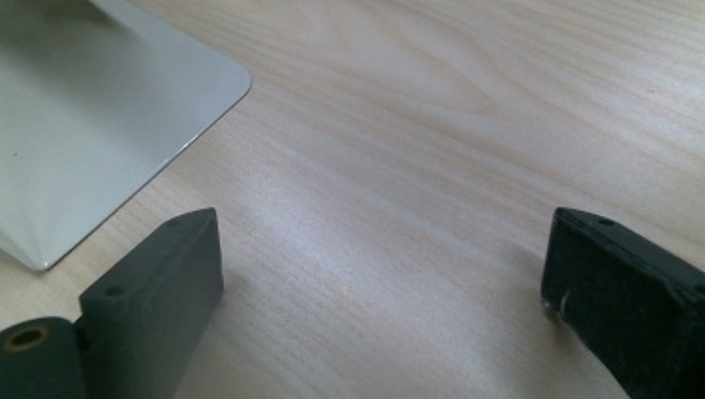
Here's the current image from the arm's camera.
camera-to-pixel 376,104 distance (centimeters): 13.3
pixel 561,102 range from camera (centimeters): 13.4
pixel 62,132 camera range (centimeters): 12.6
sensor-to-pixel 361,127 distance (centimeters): 12.8
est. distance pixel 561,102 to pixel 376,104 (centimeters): 6.0
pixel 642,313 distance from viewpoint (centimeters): 6.2
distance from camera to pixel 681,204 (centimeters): 11.6
